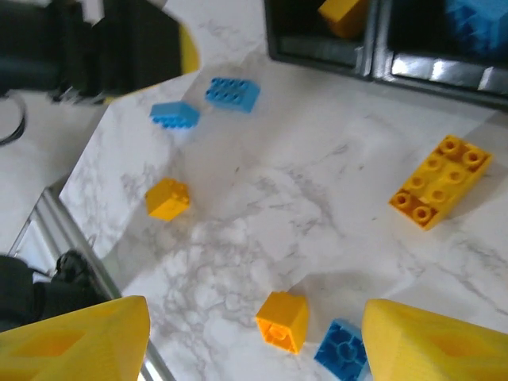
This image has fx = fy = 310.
Judging from the image, the yellow lego located at (456, 166) is about 6.3 cm long.
